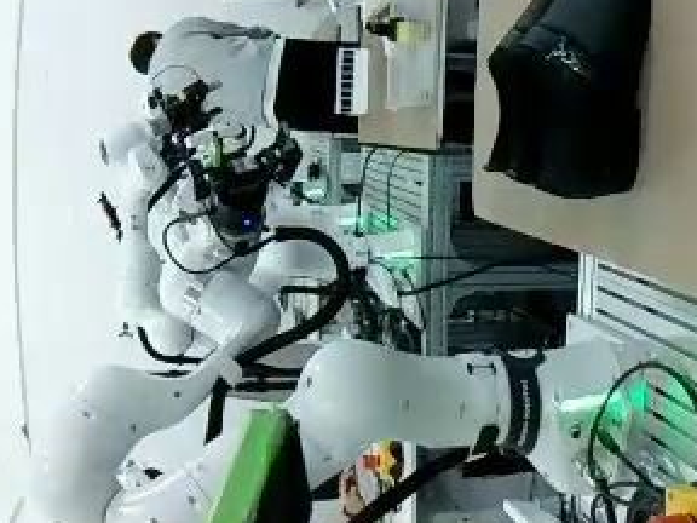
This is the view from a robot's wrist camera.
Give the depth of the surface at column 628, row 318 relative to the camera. approximately 40.7in
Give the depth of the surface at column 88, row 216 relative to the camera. approximately 193.5in
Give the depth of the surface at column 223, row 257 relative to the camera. approximately 49.0in
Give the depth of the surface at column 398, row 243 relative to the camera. approximately 88.1in
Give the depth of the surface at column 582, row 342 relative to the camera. approximately 45.5in
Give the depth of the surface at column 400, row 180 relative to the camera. approximately 96.5in
